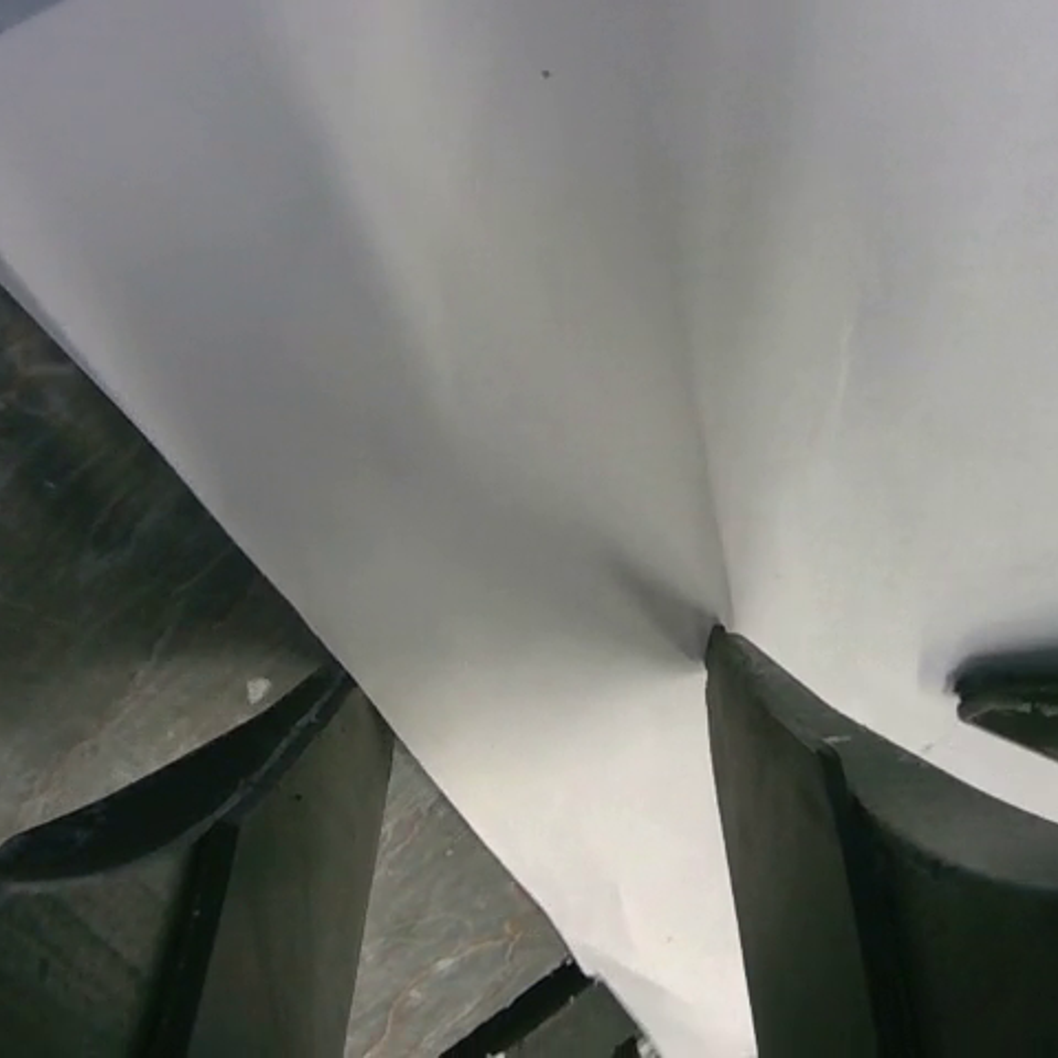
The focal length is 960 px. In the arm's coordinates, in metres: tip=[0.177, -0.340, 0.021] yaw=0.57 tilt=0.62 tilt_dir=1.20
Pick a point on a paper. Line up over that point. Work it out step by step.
Paper: at (715, 331)
Spot straight below the gripper: (530, 630)
Offset right in the picture ≈ 0.022 m
Offset up in the picture ≈ 0.050 m
Picture right, in the arm's axes = (cos(yaw), sin(yaw)) = (cos(0.57), sin(0.57)) = (0.842, 0.540)
Picture up, in the arm's axes = (-sin(yaw), cos(yaw)) = (-0.540, 0.842)
Move = offset right × picture right + offset up × picture up = 0.022 × (0.842, 0.540) + 0.050 × (-0.540, 0.842) = (-0.008, 0.054) m
Target = tip + move = (0.177, -0.340) + (-0.008, 0.054) = (0.169, -0.286) m
Length of the move = √((-0.008)² + 0.054²) = 0.055 m
Lined up before the move (within 0.02 m)? 0.055 ≥ 0.02, so no
